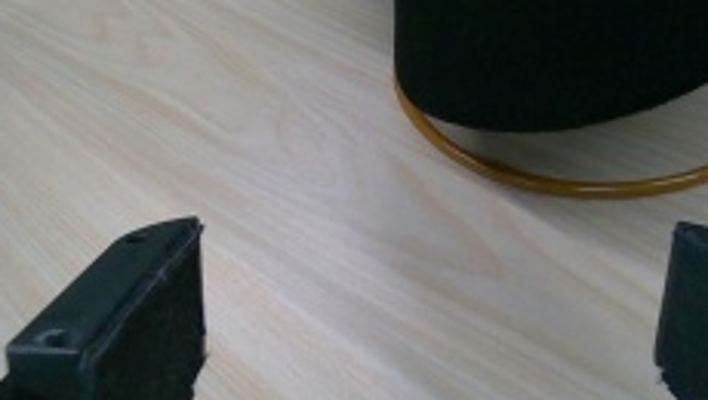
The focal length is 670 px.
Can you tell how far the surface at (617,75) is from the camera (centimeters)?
It's about 15.4 cm away.

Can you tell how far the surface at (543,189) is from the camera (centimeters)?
It's about 23.0 cm away.

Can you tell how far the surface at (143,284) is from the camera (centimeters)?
It's about 8.0 cm away.

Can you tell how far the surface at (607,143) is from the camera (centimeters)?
It's about 24.3 cm away.

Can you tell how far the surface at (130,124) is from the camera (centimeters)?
It's about 29.1 cm away.

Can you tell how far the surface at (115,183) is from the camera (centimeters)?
It's about 26.7 cm away.

